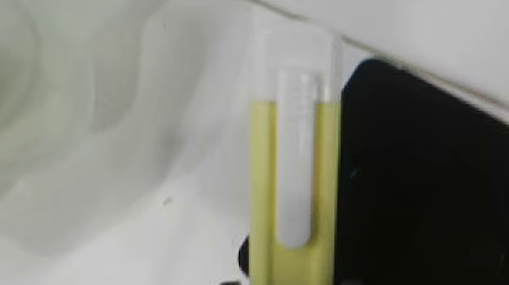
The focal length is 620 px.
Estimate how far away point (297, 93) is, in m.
0.099
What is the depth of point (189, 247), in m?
0.277
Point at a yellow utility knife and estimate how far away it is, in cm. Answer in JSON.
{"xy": [297, 97], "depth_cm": 9.9}
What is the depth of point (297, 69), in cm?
9.9
